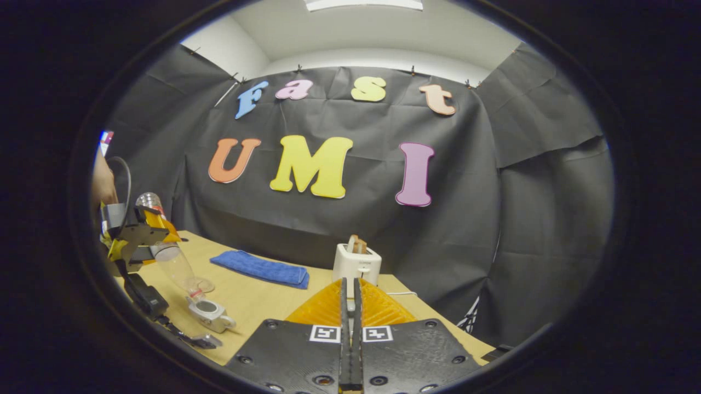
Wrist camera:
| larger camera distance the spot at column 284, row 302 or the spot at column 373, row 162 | the spot at column 373, row 162 |
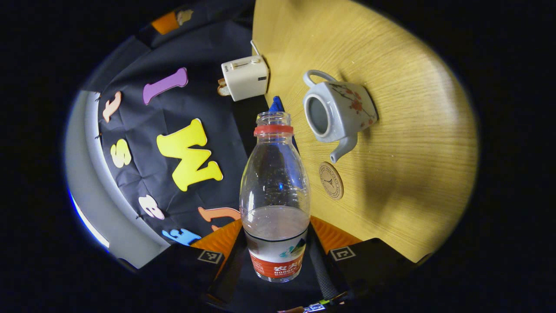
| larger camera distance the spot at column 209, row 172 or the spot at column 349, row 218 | the spot at column 209, row 172 |
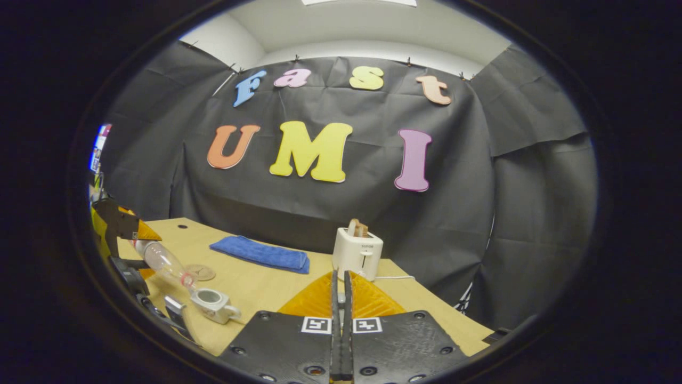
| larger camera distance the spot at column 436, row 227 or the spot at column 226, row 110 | the spot at column 226, row 110 |
